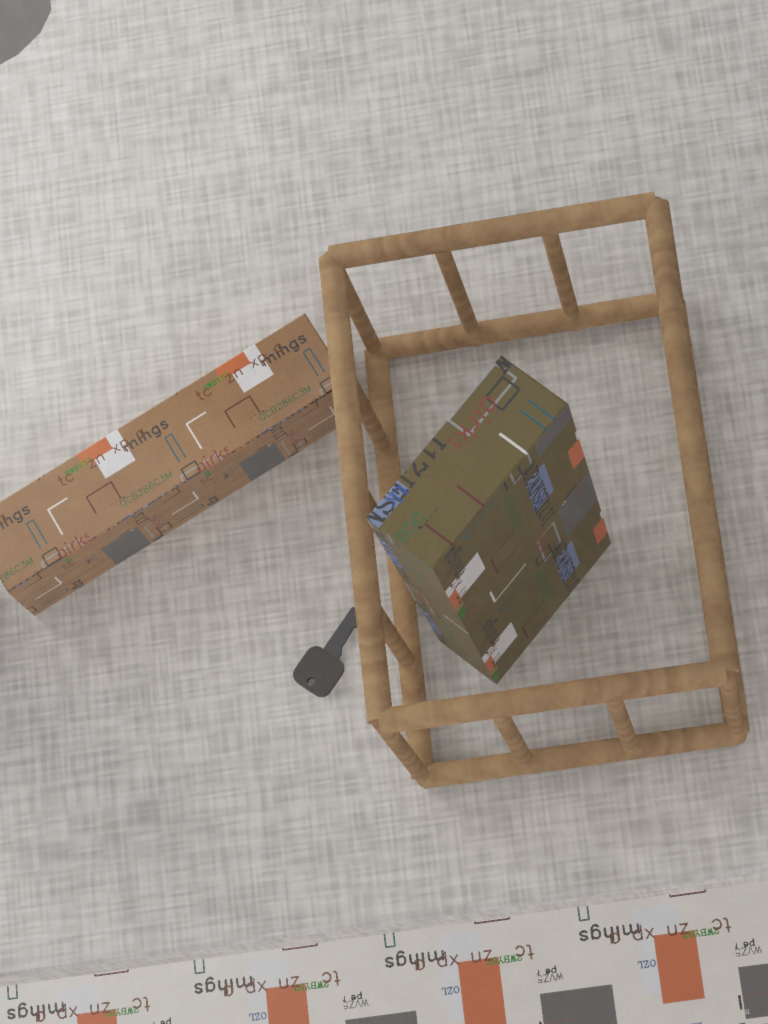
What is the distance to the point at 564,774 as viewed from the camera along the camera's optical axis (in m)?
1.250

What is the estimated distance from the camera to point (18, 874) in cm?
128.0

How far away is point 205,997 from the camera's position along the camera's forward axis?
7.082ft

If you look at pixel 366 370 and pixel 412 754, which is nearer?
pixel 412 754

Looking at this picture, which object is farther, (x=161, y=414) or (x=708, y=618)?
(x=161, y=414)

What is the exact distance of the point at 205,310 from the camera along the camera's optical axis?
1.351 metres

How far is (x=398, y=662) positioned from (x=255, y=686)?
0.238ft

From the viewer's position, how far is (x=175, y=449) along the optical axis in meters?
1.281

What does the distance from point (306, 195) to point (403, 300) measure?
7.9 centimetres

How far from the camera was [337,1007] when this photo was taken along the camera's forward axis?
7.016 ft

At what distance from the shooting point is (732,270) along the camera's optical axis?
1309 millimetres

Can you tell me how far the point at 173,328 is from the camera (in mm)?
1351

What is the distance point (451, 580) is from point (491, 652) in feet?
0.411

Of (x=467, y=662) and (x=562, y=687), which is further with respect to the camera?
(x=467, y=662)

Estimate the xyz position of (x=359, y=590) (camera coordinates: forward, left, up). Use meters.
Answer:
(1.154, 0.011, -0.034)

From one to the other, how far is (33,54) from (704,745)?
516 millimetres

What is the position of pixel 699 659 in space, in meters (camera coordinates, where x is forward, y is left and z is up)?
(1.255, -0.148, -0.069)
